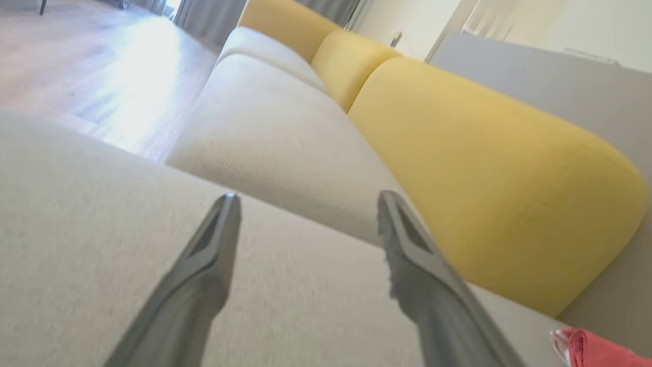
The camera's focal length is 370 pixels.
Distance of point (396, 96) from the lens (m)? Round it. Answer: approx. 1.35m
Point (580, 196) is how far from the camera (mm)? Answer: approx. 710mm
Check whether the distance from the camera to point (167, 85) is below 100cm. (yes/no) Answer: no
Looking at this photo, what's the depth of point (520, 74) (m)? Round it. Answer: approx. 1.32m
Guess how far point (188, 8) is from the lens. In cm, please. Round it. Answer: approx. 327cm
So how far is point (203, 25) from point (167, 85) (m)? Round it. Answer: approx. 1.87m
